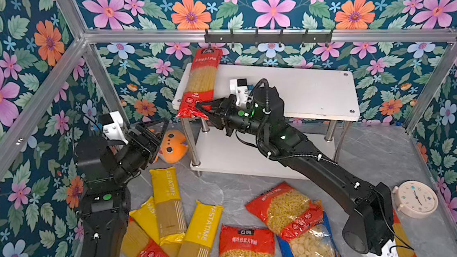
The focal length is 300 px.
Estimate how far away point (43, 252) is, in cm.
82.0
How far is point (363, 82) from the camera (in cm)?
111.5
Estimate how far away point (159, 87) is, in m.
1.12
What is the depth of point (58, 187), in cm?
88.1
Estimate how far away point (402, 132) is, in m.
1.23
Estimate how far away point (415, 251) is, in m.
0.89
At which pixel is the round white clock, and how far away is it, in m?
(415, 199), 0.983 m
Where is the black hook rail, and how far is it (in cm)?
(231, 38), 94.2 cm
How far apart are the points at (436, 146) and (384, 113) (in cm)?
23.2
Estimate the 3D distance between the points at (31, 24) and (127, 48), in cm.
27.7
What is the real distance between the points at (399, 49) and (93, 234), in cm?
102.8
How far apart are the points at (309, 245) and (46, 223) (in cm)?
74.8
